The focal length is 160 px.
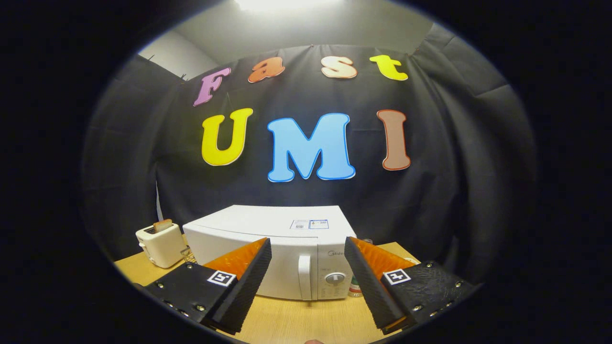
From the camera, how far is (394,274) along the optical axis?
67 millimetres

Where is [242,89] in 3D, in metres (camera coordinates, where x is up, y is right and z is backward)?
(0.539, -0.357, -0.642)

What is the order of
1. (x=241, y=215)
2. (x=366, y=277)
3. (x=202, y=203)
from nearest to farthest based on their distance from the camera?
(x=366, y=277)
(x=241, y=215)
(x=202, y=203)

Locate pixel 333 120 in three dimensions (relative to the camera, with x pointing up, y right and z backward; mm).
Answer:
(262, 94, -579)

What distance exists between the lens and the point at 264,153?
61.5 centimetres

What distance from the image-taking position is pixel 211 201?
0.63 meters

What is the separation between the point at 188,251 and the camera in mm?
351

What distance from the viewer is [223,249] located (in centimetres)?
24.0

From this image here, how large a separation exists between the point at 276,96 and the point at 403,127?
0.59m

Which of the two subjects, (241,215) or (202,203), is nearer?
(241,215)

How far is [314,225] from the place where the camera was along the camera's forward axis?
1.000 ft

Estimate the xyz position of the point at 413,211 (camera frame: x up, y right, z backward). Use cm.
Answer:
(-16.0, 43.4, -54.0)

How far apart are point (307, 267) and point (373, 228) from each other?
1.423 ft

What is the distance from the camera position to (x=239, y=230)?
27.1 cm

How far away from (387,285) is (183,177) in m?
0.92

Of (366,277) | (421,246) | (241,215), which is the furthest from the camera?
(421,246)

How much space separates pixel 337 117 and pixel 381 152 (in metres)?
0.23

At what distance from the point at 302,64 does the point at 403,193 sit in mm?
853

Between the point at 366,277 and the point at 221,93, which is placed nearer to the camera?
the point at 366,277

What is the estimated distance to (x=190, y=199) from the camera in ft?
2.08

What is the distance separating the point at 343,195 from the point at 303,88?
0.56 metres

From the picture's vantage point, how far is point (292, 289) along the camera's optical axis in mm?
245

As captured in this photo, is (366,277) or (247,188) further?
(247,188)
